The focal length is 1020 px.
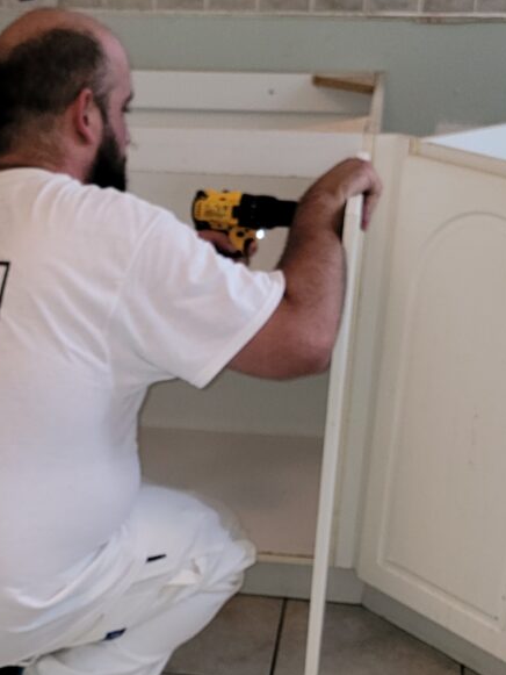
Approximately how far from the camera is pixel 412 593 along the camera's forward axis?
1.65m

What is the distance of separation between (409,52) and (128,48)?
1.88 ft

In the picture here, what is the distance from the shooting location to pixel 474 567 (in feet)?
5.04

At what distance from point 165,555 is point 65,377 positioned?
1.18ft

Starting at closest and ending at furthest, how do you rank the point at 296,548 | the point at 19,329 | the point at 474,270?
the point at 19,329
the point at 474,270
the point at 296,548

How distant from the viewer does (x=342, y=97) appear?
205 cm

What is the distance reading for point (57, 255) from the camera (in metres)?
1.17

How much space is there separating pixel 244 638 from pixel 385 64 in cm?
114

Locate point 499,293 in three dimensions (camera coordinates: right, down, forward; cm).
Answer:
(34, -6, 141)

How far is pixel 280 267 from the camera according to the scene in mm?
1328

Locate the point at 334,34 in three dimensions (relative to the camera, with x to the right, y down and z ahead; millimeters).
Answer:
(164, -605, 2036)

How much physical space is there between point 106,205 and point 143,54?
1.02 meters

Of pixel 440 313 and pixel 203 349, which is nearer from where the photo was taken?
pixel 203 349

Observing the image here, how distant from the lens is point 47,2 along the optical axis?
6.94ft

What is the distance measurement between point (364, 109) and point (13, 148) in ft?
3.19

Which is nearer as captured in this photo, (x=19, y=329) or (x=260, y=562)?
(x=19, y=329)

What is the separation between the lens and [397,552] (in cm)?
166

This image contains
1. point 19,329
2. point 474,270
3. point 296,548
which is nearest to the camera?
point 19,329

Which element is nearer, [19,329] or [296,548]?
[19,329]

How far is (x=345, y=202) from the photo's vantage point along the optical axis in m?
1.35

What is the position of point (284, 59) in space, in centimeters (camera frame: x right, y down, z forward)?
(7, -56, 207)

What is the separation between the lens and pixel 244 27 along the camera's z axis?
2063 millimetres

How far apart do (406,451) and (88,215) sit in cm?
68
